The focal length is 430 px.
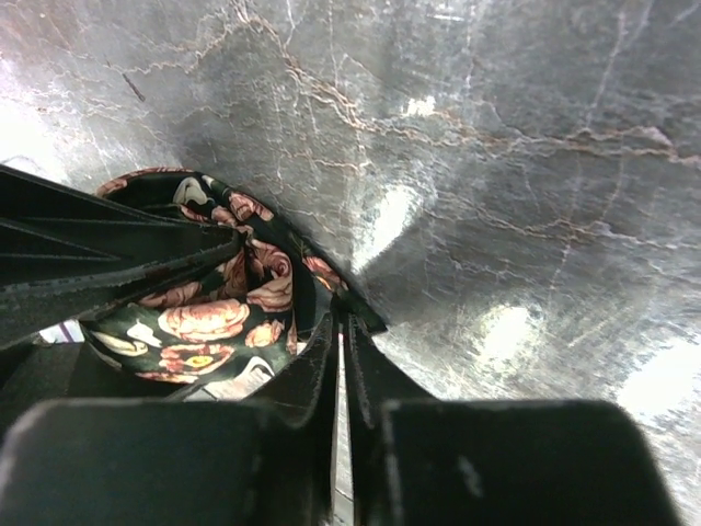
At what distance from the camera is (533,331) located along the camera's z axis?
0.356 ft

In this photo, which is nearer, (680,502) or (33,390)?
(680,502)

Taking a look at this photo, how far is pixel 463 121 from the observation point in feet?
0.27

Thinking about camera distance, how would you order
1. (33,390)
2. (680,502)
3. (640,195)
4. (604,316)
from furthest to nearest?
1. (33,390)
2. (680,502)
3. (604,316)
4. (640,195)

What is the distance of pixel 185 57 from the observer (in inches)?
4.55

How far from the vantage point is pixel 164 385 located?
0.495 feet

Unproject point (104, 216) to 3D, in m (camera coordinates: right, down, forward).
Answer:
(-0.080, -0.015, 0.139)

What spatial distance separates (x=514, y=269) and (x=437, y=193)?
2.5cm

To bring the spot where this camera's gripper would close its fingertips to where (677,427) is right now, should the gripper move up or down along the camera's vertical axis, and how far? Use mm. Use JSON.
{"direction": "down", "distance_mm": 19}

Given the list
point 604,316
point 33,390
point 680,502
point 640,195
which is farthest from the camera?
point 33,390

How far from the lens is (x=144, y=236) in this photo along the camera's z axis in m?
0.14

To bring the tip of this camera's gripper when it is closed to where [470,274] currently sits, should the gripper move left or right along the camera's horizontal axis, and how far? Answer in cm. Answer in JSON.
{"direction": "right", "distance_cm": 3.3}

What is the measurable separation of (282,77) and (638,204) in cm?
7.9

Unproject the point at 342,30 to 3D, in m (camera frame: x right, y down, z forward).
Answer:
(-0.001, -0.047, 0.085)

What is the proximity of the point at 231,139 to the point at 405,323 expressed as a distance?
0.257 feet

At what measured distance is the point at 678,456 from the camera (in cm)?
10.8

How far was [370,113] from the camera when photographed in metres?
0.09

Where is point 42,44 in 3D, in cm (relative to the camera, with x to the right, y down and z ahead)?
(-11.1, -7.9, 15.3)

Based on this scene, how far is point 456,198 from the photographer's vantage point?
9.6cm

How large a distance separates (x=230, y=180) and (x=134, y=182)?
39 millimetres

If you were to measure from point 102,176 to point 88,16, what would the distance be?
88mm

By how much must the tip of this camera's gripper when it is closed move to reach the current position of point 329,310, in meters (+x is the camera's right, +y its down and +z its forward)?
(-0.005, -0.004, 0.001)

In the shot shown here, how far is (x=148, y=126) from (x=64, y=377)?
0.308ft

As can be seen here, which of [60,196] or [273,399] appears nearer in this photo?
[273,399]

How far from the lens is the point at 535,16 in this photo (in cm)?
6.6

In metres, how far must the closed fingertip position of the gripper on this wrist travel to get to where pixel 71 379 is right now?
0.10

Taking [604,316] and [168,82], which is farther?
[168,82]
